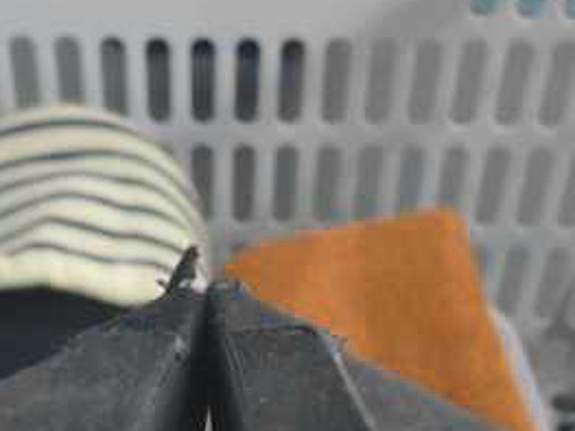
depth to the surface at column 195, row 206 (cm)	46.7
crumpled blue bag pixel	crumpled blue bag not found
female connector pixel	not in this picture
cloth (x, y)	column 401, row 316
